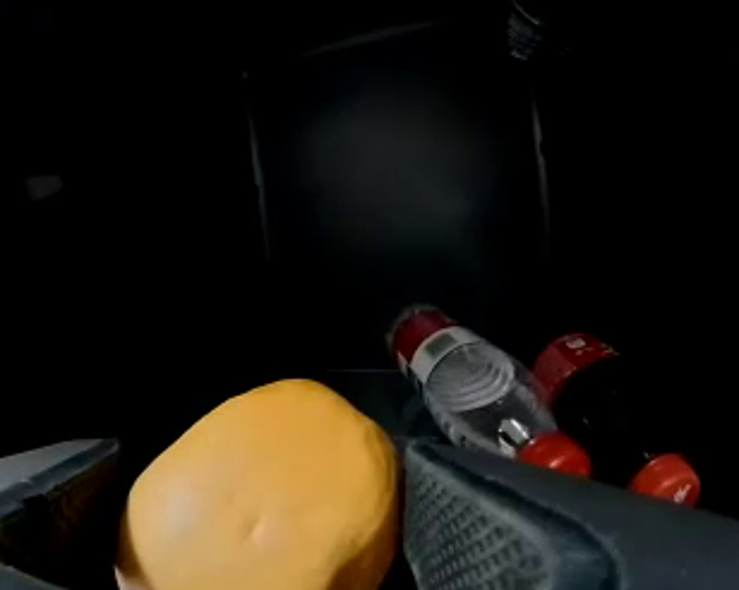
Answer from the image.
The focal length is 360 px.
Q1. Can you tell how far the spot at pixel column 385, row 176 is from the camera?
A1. Relative to the camera, the spot at pixel column 385, row 176 sits at a depth of 35.5 cm.

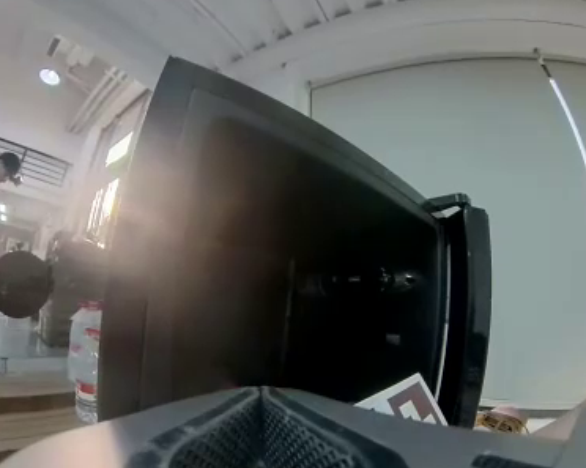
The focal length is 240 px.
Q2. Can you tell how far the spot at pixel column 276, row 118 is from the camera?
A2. Relative to the camera, the spot at pixel column 276, row 118 sits at a depth of 17.3 cm.

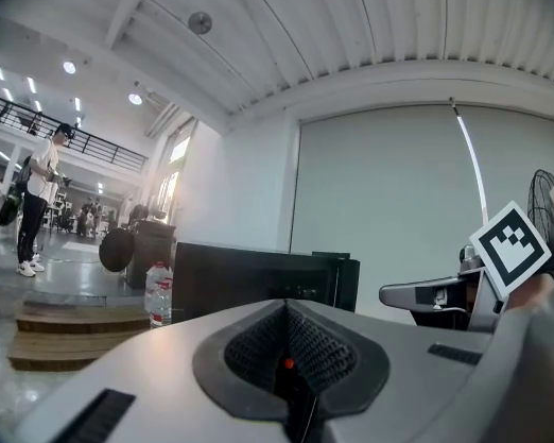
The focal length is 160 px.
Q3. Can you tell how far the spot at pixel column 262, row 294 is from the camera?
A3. Relative to the camera, the spot at pixel column 262, row 294 sits at a depth of 31.6 cm.

